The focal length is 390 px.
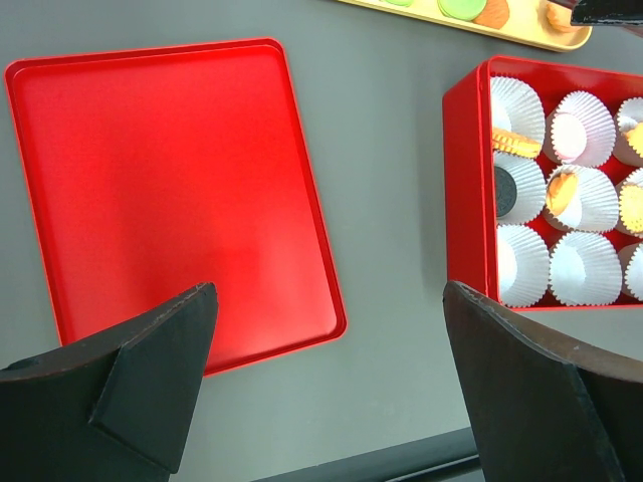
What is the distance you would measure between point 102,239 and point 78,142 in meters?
0.074

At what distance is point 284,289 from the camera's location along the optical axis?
0.311 metres

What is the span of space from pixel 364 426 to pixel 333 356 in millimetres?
63

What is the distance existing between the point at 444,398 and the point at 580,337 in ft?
0.502

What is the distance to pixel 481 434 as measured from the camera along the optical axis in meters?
0.113

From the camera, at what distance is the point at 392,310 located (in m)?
0.331

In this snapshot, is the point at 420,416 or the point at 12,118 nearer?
the point at 12,118

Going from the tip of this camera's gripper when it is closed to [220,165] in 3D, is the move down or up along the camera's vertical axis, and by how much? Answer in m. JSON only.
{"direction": "up", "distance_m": 0.079}

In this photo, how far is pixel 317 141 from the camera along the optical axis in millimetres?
327

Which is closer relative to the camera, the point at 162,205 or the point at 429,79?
the point at 162,205

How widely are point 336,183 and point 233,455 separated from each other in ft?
0.743

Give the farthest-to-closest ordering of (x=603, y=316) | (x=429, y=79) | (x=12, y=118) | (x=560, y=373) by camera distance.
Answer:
(x=603, y=316), (x=429, y=79), (x=12, y=118), (x=560, y=373)

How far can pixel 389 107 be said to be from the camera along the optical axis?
0.345m

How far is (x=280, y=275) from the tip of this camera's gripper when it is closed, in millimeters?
166

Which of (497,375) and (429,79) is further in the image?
(429,79)

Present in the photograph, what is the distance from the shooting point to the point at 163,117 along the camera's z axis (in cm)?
29.9

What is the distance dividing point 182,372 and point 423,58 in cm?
34.4

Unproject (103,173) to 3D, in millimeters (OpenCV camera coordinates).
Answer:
(-164, -50, 286)

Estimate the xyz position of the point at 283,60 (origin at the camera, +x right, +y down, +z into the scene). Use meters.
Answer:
(-0.035, -0.149, 0.322)

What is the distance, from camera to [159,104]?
29.9 cm

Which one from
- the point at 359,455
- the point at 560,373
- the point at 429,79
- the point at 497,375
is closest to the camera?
the point at 560,373

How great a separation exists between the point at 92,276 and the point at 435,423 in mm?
297

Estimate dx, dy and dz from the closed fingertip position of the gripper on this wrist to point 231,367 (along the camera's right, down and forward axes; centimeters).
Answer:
(-7.2, 7.5, 14.5)

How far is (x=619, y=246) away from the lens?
0.377 m

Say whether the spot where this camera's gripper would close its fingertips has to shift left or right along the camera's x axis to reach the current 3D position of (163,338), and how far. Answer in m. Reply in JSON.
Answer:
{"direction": "left", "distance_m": 0.044}

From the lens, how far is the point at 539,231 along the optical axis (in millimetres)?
357

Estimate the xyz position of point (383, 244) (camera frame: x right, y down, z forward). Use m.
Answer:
(0.048, 0.002, 0.334)
